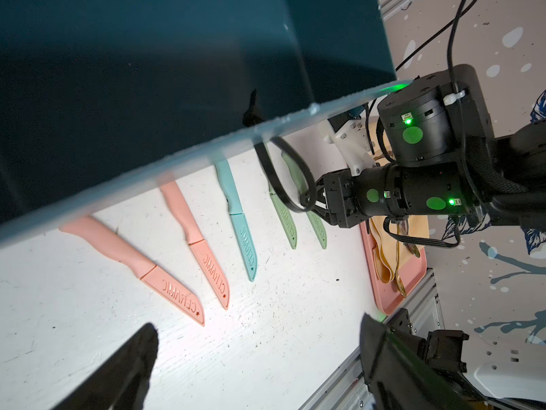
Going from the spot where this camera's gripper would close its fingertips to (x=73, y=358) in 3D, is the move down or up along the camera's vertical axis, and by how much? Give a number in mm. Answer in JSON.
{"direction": "down", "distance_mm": 73}

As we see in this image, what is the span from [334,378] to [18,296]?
0.428 metres

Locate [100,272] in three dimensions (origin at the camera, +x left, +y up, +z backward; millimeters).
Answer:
(159, -58, -204)

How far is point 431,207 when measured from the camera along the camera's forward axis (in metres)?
0.218

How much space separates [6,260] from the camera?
0.167m

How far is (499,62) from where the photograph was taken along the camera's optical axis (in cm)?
54.6

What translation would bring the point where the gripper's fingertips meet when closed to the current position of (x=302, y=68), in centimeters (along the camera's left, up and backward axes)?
(-2.8, 14.5, -7.7)

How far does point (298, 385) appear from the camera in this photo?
34.4 centimetres

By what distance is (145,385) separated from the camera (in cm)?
8.3

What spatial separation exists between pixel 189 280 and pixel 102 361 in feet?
0.316

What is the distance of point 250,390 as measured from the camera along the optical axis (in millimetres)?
292

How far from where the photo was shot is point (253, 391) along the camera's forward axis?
0.965ft

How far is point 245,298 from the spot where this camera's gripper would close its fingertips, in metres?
0.214

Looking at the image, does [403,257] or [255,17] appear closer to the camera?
[255,17]

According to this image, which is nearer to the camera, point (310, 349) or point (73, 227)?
point (73, 227)

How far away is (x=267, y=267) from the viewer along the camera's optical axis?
0.326 meters

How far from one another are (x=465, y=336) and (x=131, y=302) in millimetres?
521

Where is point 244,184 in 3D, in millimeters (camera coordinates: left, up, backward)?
(40, 27, -315)

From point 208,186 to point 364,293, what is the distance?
37.9 centimetres

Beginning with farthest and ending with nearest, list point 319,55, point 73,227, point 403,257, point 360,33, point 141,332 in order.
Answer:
point 403,257 > point 73,227 > point 319,55 > point 360,33 > point 141,332

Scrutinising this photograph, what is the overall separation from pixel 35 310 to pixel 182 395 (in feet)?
0.519

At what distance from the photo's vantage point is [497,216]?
0.198 meters

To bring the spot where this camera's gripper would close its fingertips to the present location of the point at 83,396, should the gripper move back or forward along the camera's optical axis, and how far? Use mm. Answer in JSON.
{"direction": "back", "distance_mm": 38}

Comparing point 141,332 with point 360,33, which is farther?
point 360,33

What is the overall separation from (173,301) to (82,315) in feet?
0.254

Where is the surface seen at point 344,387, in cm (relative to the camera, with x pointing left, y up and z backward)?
(-12.0, -29.2, -40.8)

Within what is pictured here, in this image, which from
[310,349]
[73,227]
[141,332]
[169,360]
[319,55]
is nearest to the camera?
[141,332]
